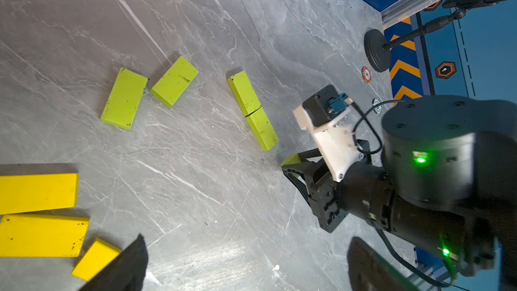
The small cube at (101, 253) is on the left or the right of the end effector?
left

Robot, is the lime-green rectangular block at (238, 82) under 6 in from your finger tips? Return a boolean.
false

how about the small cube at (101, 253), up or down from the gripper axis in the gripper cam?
down

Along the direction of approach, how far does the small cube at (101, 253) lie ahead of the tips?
2.6 in

